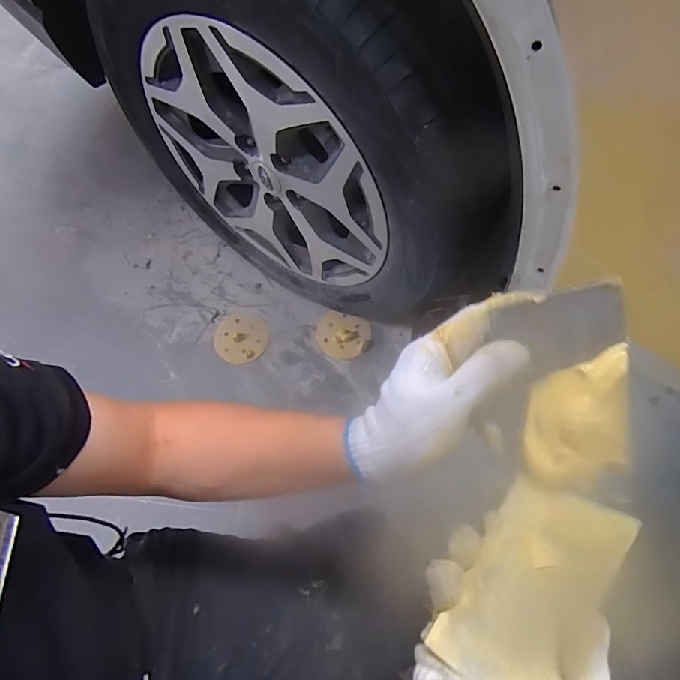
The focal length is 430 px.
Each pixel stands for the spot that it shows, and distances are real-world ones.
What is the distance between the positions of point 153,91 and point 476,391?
71.9 cm

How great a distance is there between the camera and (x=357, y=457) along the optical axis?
31.1 centimetres

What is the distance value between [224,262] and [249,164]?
38.0cm

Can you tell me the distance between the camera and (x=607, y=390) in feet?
0.818

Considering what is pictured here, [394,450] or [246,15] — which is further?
[246,15]

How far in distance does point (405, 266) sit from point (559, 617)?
1.523 feet

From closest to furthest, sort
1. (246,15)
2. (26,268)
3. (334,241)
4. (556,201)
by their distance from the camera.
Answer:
(556,201), (246,15), (334,241), (26,268)

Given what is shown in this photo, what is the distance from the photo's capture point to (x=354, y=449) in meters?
0.314

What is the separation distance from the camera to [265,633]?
0.493 m

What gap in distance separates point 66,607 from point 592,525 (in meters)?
0.349

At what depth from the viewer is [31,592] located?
25.9 centimetres

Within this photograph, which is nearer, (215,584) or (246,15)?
(246,15)

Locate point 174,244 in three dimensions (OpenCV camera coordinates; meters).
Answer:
(-0.419, -0.243, 1.089)

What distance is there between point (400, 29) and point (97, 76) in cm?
69.4

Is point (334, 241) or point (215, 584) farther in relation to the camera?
point (334, 241)

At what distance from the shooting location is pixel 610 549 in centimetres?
26.5

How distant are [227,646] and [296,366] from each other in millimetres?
538

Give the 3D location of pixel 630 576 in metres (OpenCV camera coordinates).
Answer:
(0.523, 0.425, 0.773)

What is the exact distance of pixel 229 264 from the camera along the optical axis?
105.0 cm

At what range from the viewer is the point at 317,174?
607mm

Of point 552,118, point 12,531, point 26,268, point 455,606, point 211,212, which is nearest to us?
point 12,531

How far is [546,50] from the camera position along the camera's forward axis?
0.284m

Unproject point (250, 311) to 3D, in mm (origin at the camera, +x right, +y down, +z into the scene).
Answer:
(-208, -66, 996)
